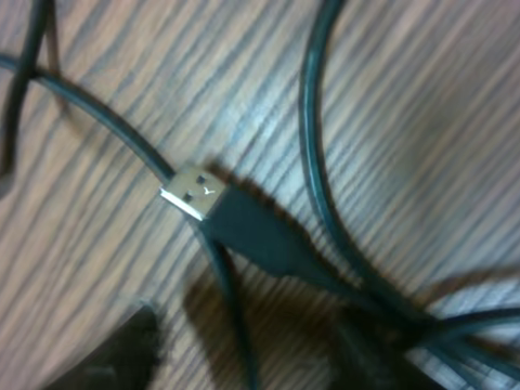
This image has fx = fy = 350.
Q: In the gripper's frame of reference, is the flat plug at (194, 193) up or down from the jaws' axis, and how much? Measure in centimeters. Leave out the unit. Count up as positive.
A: 2.8
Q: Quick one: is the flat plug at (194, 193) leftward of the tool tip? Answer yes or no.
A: yes
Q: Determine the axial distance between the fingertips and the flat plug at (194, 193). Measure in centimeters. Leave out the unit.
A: 2.2
